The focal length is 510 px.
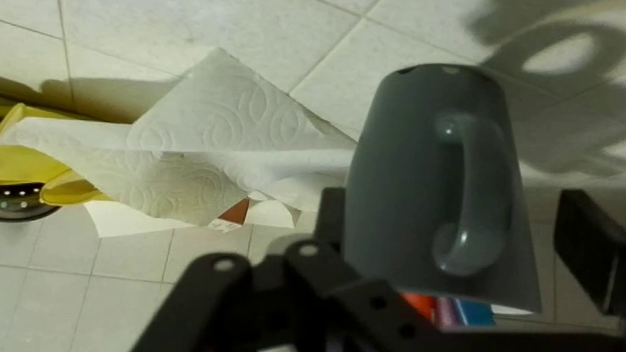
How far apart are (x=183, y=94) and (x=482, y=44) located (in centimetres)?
14.2

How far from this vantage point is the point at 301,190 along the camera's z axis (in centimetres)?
49.4

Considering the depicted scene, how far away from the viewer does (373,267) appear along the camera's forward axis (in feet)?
0.59

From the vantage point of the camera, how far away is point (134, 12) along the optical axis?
0.728ft

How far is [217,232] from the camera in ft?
2.07

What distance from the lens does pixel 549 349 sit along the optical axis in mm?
88

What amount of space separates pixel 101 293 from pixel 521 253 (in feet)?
1.99

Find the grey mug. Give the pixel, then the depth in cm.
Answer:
(418, 183), 18.8 cm

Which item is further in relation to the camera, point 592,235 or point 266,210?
point 266,210

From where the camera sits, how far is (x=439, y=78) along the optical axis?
215mm

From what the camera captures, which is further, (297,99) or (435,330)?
(297,99)

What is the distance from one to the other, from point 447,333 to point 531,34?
147 mm

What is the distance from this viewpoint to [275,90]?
27.5cm

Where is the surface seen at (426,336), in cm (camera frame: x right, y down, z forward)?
(1.9, 2.7, 8.4)

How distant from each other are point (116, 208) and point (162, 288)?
111 mm

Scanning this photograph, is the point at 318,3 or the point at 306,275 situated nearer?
the point at 306,275

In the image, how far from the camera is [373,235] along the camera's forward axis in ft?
0.61

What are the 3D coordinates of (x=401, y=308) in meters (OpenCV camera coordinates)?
(0.016, 0.024, 0.092)
